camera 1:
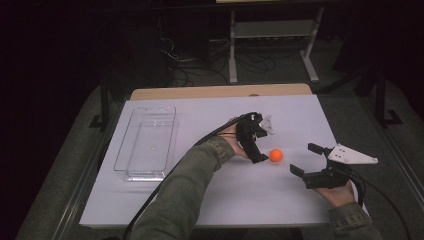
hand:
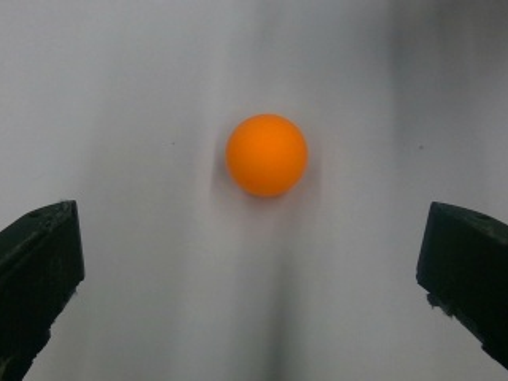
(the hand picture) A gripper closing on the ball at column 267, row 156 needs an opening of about 4 centimetres.
